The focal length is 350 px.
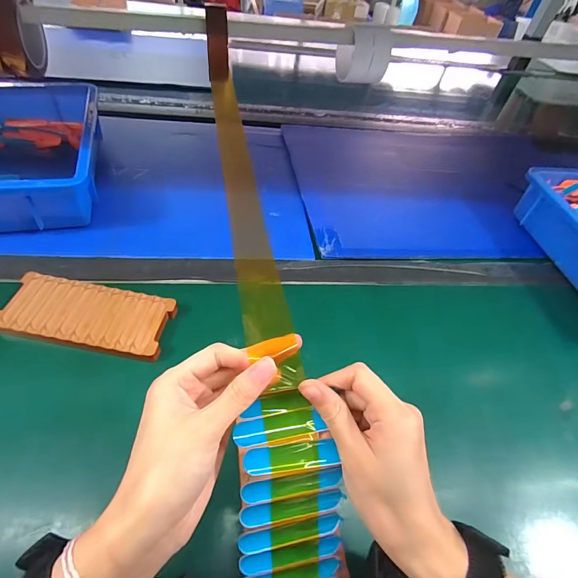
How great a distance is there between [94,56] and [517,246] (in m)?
1.021

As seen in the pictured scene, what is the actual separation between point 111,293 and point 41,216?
0.153 metres

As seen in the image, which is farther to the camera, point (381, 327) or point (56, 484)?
point (381, 327)

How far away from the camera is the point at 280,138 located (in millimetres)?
704

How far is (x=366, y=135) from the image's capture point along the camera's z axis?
0.756m

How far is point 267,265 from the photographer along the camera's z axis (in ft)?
0.840

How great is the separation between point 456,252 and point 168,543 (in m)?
0.535

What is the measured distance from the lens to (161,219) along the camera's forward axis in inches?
19.82

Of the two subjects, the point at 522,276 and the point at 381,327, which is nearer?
the point at 381,327

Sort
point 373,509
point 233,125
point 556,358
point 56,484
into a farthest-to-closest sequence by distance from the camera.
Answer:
point 556,358 > point 233,125 > point 56,484 > point 373,509

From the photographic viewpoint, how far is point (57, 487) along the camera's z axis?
288mm

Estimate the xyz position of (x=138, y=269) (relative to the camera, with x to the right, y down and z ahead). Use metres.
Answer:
(-0.192, -0.025, 0.443)

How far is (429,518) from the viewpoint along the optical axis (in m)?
0.191

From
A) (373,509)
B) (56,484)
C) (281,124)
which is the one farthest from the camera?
(281,124)

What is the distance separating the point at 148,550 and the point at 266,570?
80 mm

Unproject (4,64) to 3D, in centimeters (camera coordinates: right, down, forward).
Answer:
(-37.5, -29.6, 44.9)

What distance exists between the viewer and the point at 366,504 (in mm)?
193

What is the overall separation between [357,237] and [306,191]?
12.8cm

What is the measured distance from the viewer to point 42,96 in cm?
57.7

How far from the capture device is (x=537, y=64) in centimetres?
135.7

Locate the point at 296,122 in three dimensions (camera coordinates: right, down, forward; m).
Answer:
(0.013, -0.349, 0.745)

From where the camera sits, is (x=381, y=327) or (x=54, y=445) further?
(x=381, y=327)

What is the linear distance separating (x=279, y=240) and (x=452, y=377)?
0.279 metres
